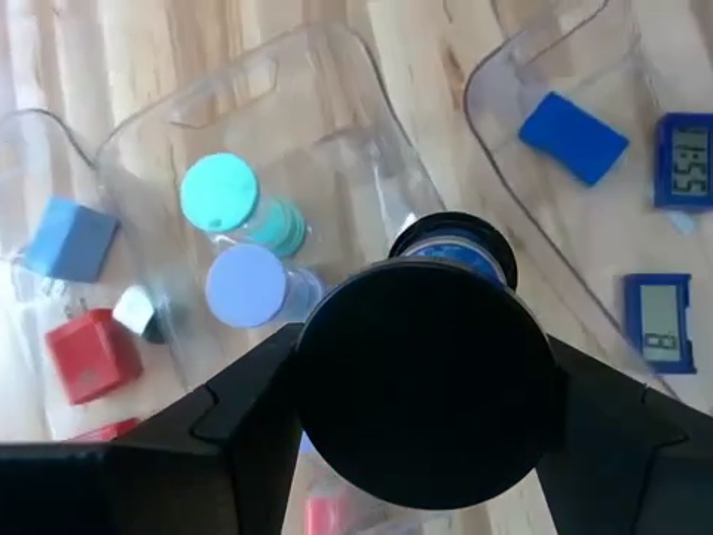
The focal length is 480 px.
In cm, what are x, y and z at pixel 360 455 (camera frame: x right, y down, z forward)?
(0.1, 3.4, 8.7)

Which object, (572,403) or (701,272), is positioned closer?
(572,403)

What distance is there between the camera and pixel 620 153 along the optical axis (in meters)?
0.312

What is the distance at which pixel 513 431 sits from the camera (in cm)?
8.1

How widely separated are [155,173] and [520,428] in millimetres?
371

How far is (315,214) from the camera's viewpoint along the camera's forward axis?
1.176 ft

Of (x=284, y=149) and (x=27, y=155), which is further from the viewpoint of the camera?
(x=27, y=155)

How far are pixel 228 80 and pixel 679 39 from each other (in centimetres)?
33.4

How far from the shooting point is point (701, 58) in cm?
32.8

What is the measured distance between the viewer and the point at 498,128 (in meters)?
0.345

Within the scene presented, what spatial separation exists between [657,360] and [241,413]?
30.6 centimetres

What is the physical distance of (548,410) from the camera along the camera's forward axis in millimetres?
83

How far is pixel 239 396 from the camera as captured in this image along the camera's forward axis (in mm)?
72

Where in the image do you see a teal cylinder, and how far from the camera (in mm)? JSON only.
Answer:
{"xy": [223, 195], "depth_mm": 262}

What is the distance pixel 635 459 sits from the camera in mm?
62

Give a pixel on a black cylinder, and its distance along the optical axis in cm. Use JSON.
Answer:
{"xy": [422, 390], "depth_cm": 8.2}

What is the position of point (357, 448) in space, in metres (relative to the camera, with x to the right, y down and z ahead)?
(0.000, 0.033, 0.086)

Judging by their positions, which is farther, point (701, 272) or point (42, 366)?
point (42, 366)

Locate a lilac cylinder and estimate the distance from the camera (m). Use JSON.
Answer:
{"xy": [244, 283], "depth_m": 0.251}
